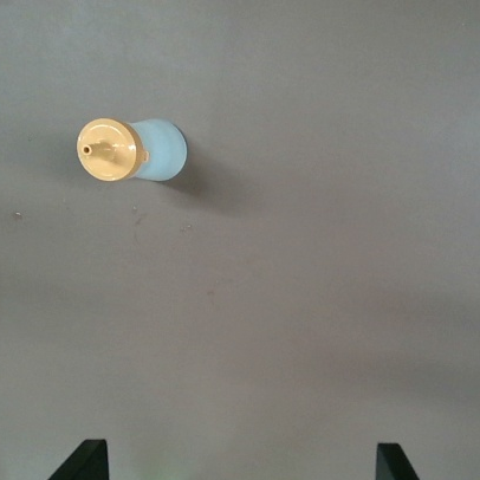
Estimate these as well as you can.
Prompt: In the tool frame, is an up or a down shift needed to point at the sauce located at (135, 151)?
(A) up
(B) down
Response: A

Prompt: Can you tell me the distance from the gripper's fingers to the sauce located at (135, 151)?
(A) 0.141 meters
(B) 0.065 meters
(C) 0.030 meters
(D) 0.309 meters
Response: D

